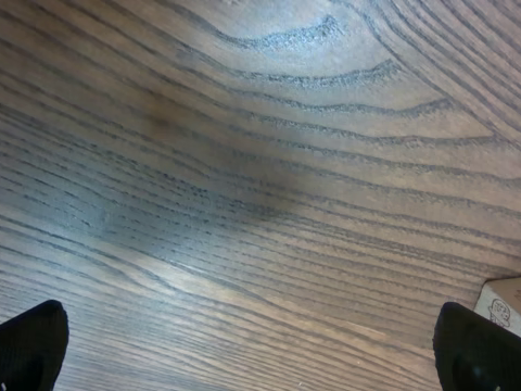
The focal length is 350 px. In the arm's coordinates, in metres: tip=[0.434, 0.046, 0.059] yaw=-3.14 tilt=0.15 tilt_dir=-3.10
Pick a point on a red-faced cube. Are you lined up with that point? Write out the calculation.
Red-faced cube: pixel (518, 303)
Spot straight below the gripper: (221, 207)
Error right in the picture ~ 0.153 m
Error up in the picture ~ -0.056 m
Picture right, in the arm's axes = (cos(yaw), sin(yaw)) = (cos(-3.14), sin(-3.14)) = (-1.000, -0.002)
Picture up, in the arm's axes = (-sin(yaw), cos(yaw)) = (0.002, -1.000)
Move = error right * picture right + error up * picture up = 0.153 * (-1.000, -0.002) + (-0.056) * (0.002, -1.000) = (-0.153, 0.056) m
Goal = tip + move = (0.434, 0.046) + (-0.153, 0.056) = (0.281, 0.102) m
Distance to move = sqrt((-0.153)**2 + 0.056**2) = 0.163 m
Lined up (within 0.02 m)? 0.163 >= 0.02, so no
